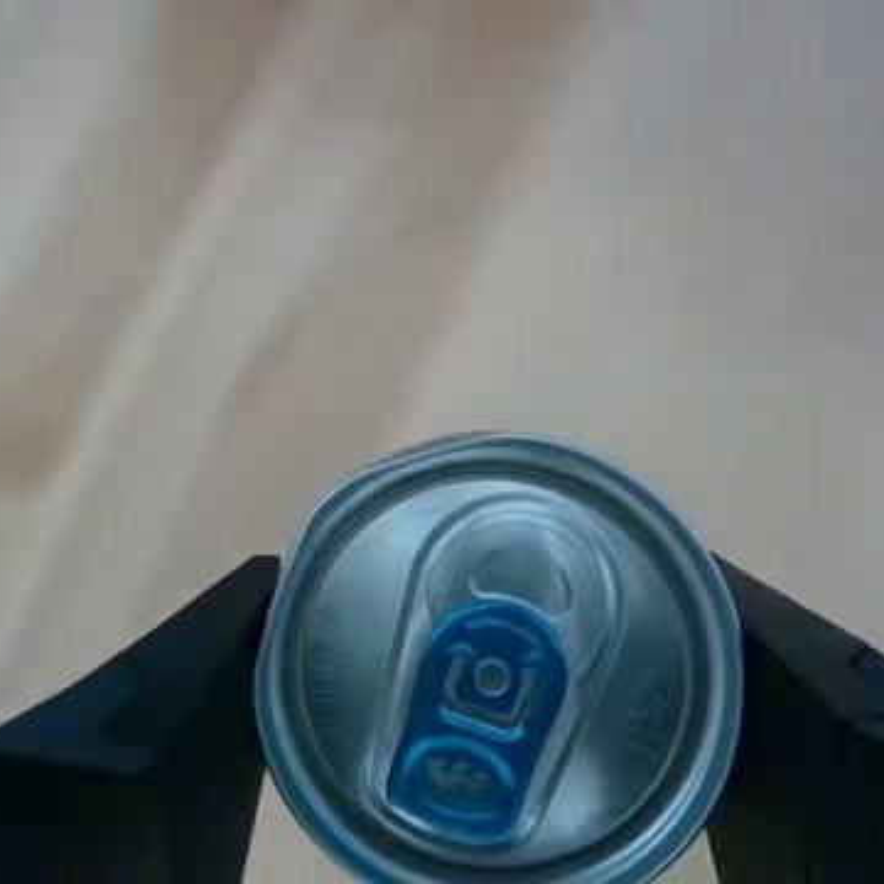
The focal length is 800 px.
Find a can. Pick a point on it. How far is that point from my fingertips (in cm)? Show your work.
Where the fingertips would meet: at (434, 590), depth ≈ 11.0 cm
Can: at (497, 671), depth ≈ 7.5 cm
Forward = object depth - fingertip depth = 7.5 - 11.0 = -3.5 cm
Right of the fingertips ≈ 0.3 cm
Down from the fingertips ≈ 0.2 cm
Straight-line distance = √(forward² + right² + down²) = √((-3.5)² + 0.3² + 0.2²) = 3.5 cm
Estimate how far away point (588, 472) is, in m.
0.079
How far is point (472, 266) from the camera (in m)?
0.252
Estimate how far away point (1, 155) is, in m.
0.265
